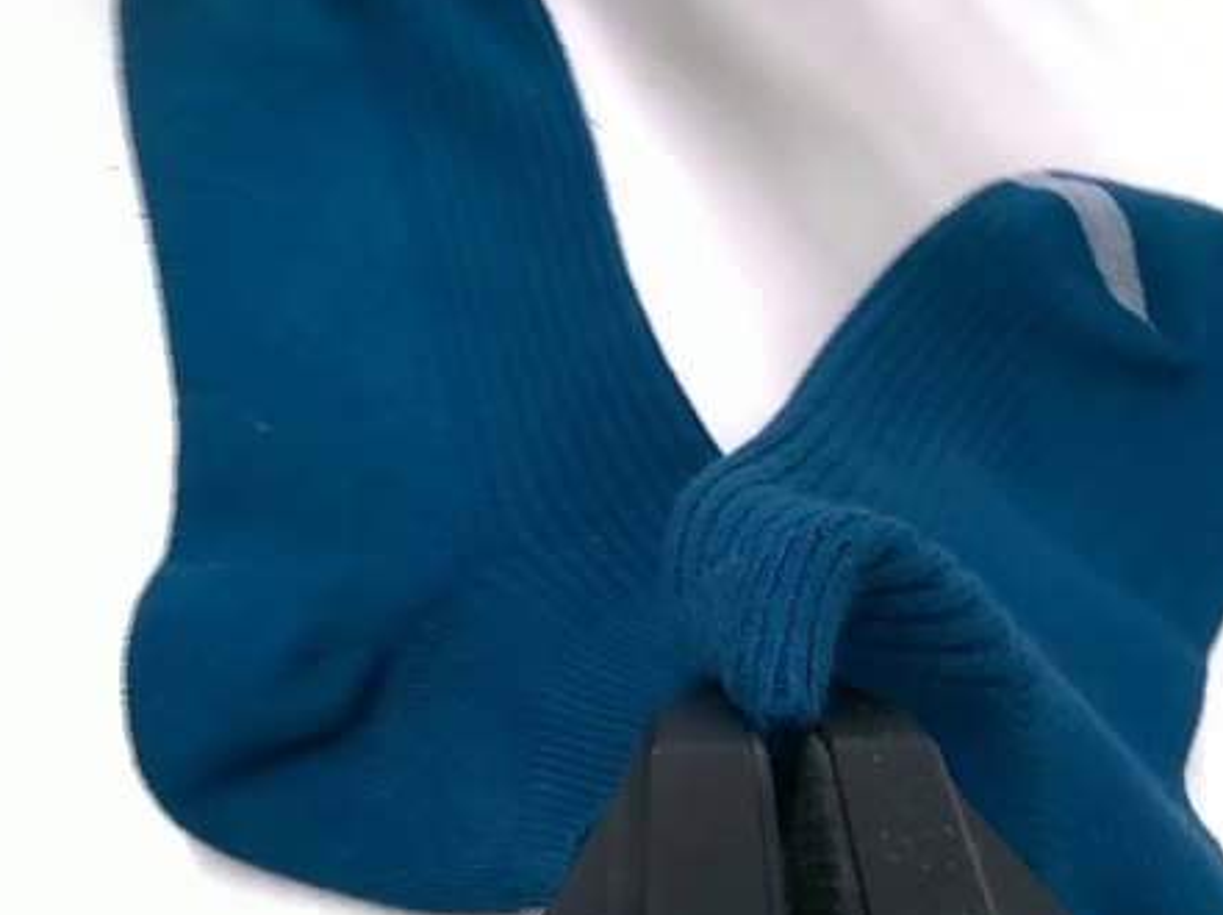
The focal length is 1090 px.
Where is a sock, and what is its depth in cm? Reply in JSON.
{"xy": [400, 655], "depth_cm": 14.7}
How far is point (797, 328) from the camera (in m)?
0.19
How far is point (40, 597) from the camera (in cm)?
15.1
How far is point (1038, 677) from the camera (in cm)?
10.6
